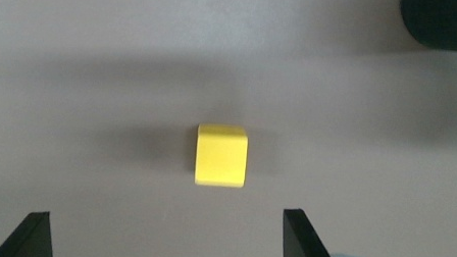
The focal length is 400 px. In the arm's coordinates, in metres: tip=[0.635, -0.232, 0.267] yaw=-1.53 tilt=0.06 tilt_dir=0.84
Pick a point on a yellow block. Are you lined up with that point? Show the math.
Yellow block: at (221, 156)
Spot straight below the gripper: (191, 109)
Gap right in the picture ≈ 0.031 m
Gap up in the picture ≈ -0.040 m
Picture right, in the arm's axes = (cos(yaw), sin(yaw)) = (cos(-1.53), sin(-1.53)) = (0.041, -0.999)
Picture up, in the arm's axes = (-sin(yaw), cos(yaw)) = (0.999, 0.041)
Move = gap right · picture right + gap up · picture up = 0.031 · (0.041, -0.999) + (-0.040) · (0.999, 0.041) = (-0.039, -0.033) m
New position = tip + move = (0.635, -0.232) + (-0.039, -0.033) = (0.596, -0.265) m
Length of the move = √((-0.039)² + (-0.033)²) = 0.051 m
Lined up (within 0.02 m)? 0.051 ≥ 0.02, so no
